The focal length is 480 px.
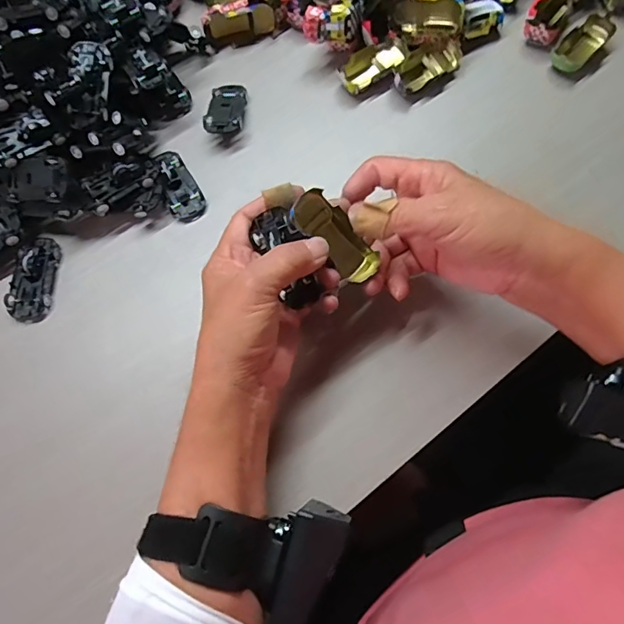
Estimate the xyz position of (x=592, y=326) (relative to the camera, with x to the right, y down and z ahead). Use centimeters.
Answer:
(16.3, 0.8, 28.0)

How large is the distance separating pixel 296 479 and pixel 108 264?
218 millimetres

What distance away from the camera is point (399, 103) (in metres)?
0.42

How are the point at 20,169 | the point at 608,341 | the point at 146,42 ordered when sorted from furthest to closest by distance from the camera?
1. the point at 146,42
2. the point at 20,169
3. the point at 608,341

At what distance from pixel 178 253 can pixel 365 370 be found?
0.17 m

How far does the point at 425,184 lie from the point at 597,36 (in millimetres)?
285

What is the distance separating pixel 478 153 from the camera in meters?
0.42

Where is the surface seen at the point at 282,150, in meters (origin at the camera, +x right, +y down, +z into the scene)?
(-0.025, -0.138, 0.412)

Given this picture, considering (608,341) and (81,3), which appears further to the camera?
(81,3)

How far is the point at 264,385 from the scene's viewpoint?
27.7cm

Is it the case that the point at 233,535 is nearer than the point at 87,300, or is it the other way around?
the point at 233,535

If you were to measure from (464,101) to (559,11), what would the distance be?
131mm

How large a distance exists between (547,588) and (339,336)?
0.19m

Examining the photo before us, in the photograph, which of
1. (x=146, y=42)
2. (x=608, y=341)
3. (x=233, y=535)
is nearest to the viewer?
(x=233, y=535)

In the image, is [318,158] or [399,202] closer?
[399,202]

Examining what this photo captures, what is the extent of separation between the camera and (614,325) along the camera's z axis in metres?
0.27

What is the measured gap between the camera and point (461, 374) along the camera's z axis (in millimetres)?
328

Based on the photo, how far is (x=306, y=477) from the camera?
299 mm

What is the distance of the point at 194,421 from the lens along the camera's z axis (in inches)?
10.35

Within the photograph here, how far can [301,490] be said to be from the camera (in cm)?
29.3

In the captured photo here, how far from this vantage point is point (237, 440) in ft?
0.87

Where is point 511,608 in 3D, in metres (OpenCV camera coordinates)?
(0.085, 0.127, 0.206)

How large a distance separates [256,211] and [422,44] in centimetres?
24.4
